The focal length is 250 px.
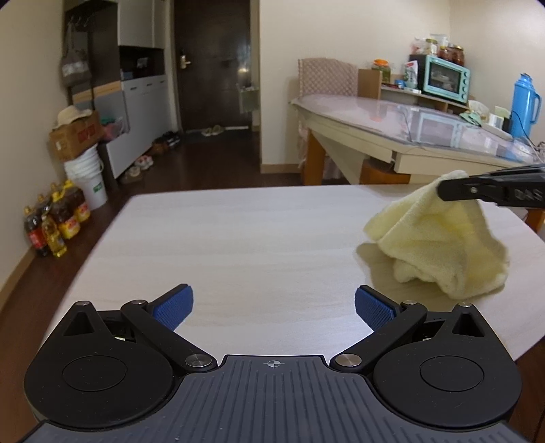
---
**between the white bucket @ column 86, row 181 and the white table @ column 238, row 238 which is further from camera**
Of the pair the white bucket @ column 86, row 181 and the white table @ column 238, row 238, the one farther out is the white bucket.

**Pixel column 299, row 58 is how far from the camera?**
The distance from the camera to pixel column 299, row 58 is 1.54 metres.

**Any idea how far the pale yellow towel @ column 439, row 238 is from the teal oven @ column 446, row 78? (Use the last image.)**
The vector from the pale yellow towel @ column 439, row 238 to the teal oven @ column 446, row 78 has a length of 1.93 metres.

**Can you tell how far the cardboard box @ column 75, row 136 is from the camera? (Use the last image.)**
The cardboard box @ column 75, row 136 lies at roughly 1.27 metres from the camera.

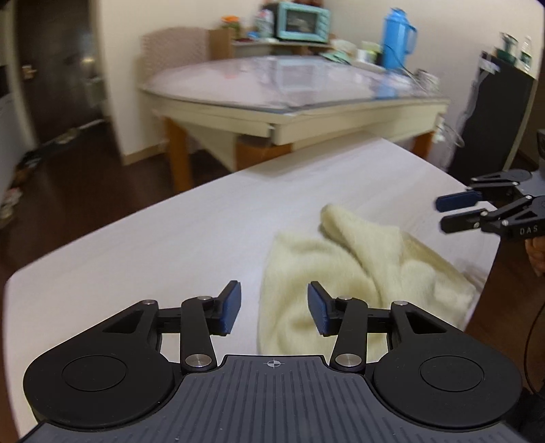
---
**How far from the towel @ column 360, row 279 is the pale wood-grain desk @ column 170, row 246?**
The vector from the pale wood-grain desk @ column 170, row 246 to the towel @ column 360, row 279 has a length of 0.22 metres.

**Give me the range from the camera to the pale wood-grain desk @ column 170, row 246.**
In camera coordinates, the pale wood-grain desk @ column 170, row 246 has a depth of 0.29 metres.

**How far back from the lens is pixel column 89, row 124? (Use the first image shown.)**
As far as I can tell, pixel column 89, row 124 is 1.41 metres from the camera.

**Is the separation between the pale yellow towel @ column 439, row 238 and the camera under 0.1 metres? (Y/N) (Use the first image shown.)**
N

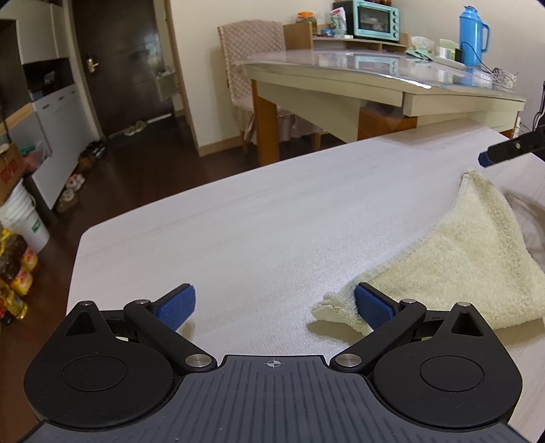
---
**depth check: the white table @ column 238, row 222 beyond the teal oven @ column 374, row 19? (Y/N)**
N

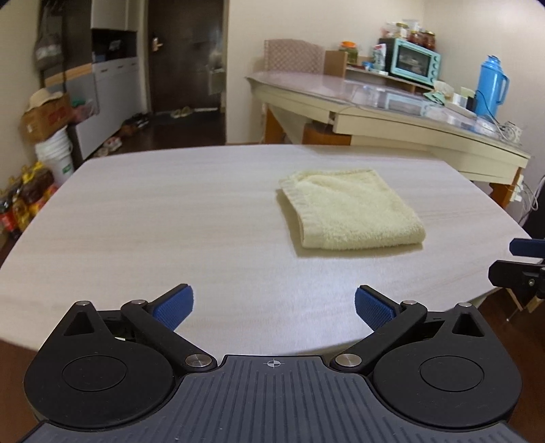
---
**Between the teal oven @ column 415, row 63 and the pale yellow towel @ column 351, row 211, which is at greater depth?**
Of the pair the teal oven @ column 415, row 63 and the pale yellow towel @ column 351, row 211, the one farther out is the teal oven.

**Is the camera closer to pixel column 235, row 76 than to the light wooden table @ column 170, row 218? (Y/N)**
N

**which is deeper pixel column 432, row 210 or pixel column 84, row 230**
Of pixel column 432, row 210 and pixel column 84, row 230, the more remote from the camera is pixel column 432, row 210.

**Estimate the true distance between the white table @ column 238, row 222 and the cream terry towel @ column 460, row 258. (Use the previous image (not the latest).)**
Going straight from the white table @ column 238, row 222 to the cream terry towel @ column 460, row 258 covers 0.20 metres.

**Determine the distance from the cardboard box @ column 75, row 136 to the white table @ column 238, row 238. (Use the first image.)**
The cardboard box @ column 75, row 136 and the white table @ column 238, row 238 are 1.73 metres apart.

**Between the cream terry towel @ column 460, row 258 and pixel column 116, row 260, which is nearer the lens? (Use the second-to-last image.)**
Out of pixel column 116, row 260 and the cream terry towel @ column 460, row 258, closest to the camera is the cream terry towel @ column 460, row 258.

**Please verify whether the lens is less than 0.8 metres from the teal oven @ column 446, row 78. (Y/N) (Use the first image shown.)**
N

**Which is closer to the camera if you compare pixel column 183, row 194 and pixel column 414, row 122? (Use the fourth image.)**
Between pixel column 183, row 194 and pixel column 414, row 122, the one closer to the camera is pixel column 183, row 194.

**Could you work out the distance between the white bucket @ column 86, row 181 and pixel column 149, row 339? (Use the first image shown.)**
Measured in 3D, the distance from the white bucket @ column 86, row 181 to pixel column 149, row 339 is 1.95 metres.

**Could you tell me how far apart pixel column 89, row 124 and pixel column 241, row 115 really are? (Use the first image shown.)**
The distance from pixel column 89, row 124 to pixel column 241, row 115 is 2.04 metres.

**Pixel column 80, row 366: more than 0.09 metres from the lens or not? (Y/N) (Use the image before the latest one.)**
N

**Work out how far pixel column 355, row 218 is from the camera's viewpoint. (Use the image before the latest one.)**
From the lens, pixel column 355, row 218 is about 0.22 metres away.

